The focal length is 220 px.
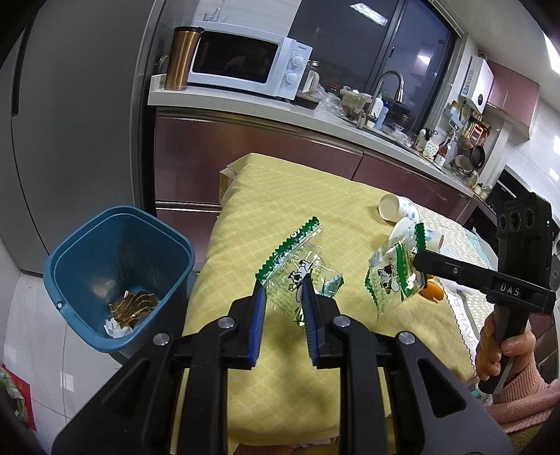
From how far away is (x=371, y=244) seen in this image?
312 millimetres

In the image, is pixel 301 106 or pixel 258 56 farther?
pixel 301 106

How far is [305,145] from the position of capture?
671 mm

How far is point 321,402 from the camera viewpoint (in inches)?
4.88

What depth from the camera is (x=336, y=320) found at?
0.078 m

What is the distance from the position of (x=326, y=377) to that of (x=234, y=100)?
61.9 cm

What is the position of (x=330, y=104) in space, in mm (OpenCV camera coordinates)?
(259, -649, 1006)

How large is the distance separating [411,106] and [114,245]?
2.121 m

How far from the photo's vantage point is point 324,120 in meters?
0.653

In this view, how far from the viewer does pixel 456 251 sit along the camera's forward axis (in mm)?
419

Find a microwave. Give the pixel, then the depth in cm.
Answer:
(245, 67), 60.4 cm

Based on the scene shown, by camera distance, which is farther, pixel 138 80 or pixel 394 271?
pixel 138 80

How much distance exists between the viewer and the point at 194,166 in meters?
0.613

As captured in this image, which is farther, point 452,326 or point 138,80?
point 138,80

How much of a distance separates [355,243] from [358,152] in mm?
565

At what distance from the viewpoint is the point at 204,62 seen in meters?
0.555

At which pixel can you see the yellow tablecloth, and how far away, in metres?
[280,196], 0.331 metres

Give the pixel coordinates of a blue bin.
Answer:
(70, 266)

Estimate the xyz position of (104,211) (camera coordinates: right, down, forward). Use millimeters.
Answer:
(-277, -22, 251)

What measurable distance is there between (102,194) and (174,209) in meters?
0.268
